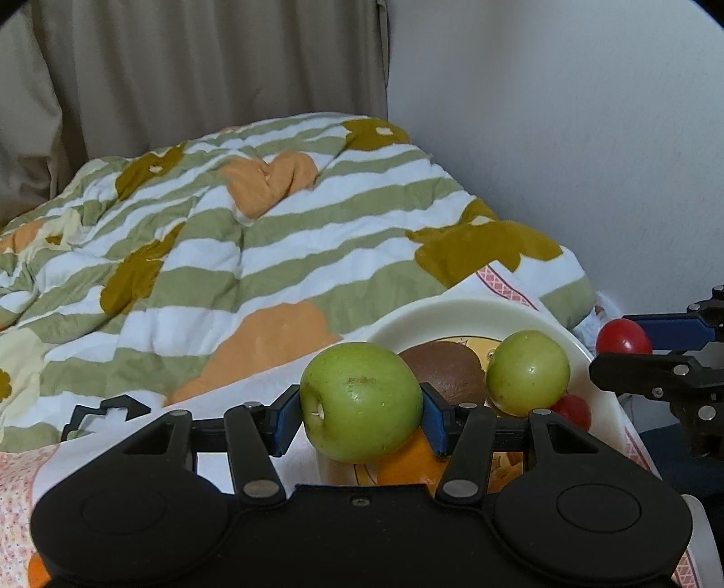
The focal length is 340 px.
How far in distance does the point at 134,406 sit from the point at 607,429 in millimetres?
462

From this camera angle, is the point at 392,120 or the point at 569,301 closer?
the point at 569,301

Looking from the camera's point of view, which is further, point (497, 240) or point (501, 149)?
point (501, 149)

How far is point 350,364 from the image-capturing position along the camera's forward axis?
12.6 cm

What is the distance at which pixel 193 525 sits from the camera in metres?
0.046

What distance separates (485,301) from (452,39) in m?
0.833

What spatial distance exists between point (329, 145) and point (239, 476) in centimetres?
83.0

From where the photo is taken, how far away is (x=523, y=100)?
22.52 inches

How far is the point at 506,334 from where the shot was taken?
23.2 centimetres

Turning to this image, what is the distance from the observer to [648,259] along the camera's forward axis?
18.09 inches

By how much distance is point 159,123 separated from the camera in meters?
0.873

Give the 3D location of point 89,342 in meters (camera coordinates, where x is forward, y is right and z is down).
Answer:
(0.437, -0.461, 0.046)

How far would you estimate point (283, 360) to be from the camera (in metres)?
0.382

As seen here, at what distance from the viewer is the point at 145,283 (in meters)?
0.476

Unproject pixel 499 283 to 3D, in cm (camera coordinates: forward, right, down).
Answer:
(29.5, 12.8, -3.0)

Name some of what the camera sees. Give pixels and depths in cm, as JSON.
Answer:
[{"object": "small green fruit", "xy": [527, 373], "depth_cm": 17.7}]

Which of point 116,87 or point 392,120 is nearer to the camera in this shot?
point 116,87

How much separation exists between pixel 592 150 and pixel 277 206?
2.125ft
